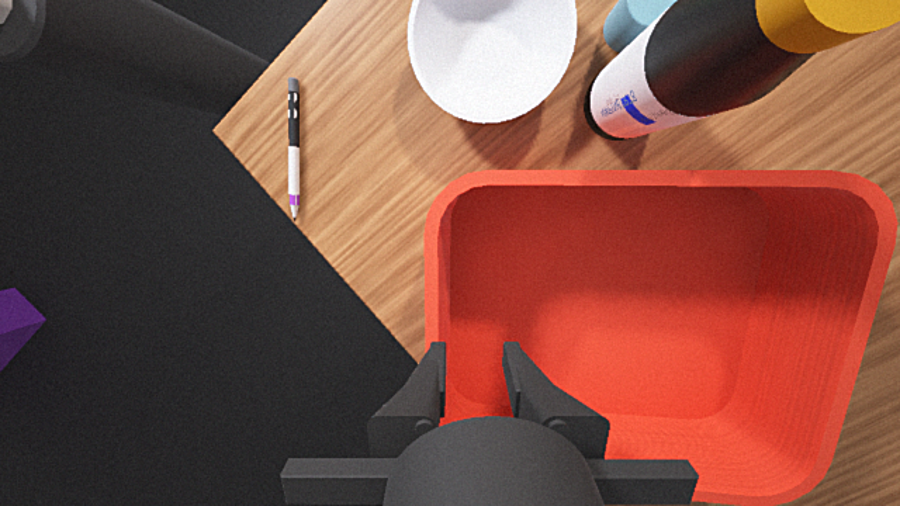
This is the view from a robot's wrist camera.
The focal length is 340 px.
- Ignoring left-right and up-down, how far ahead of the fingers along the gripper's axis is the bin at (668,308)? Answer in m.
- It's 0.085 m.
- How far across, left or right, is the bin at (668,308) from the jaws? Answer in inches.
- 5.6 in to the right, approximately.
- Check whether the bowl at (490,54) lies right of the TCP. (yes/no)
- yes
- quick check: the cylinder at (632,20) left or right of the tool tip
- Should be right.
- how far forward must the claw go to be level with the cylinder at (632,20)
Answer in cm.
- The cylinder at (632,20) is 7.9 cm ahead.
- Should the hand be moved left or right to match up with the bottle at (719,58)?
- Going by the photo, right.
